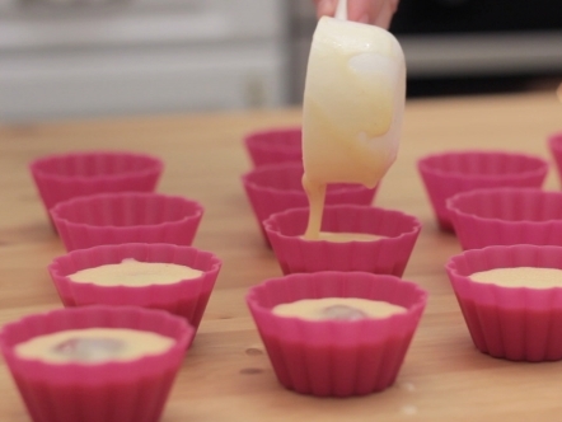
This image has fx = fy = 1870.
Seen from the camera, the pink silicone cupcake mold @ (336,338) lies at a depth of 0.725 m.
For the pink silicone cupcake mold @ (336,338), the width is 0.061 m.
